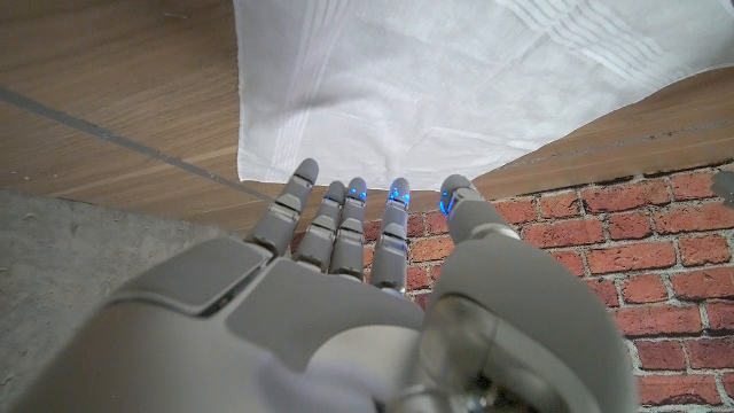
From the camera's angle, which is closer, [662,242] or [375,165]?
[375,165]

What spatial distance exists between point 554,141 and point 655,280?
0.501m

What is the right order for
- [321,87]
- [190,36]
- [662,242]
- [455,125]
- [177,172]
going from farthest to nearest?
1. [662,242]
2. [177,172]
3. [455,125]
4. [321,87]
5. [190,36]

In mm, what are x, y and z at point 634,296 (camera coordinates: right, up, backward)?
(613, -174, -594)

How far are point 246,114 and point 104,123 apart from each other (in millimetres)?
119

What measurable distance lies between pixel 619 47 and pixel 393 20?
196 mm

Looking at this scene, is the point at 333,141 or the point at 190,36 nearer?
the point at 190,36

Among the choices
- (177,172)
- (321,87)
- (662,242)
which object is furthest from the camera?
(662,242)

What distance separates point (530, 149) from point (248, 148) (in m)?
0.400

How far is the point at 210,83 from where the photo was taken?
194mm

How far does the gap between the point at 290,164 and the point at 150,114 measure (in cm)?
14.7

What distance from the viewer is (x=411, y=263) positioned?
0.716m

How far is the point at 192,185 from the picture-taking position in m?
0.369

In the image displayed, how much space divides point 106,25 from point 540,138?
0.443m

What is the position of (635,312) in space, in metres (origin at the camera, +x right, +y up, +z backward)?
(0.610, -0.207, -0.589)

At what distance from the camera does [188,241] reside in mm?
548

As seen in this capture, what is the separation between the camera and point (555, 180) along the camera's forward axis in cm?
59.1

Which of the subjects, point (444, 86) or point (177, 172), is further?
point (177, 172)

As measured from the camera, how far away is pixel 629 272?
60.4cm

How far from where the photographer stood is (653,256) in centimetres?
59.8

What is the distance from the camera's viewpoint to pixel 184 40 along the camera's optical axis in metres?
0.159

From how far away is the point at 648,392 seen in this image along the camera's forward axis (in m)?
0.566

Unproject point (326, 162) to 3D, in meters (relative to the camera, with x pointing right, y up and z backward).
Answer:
(-0.061, 0.067, -0.346)
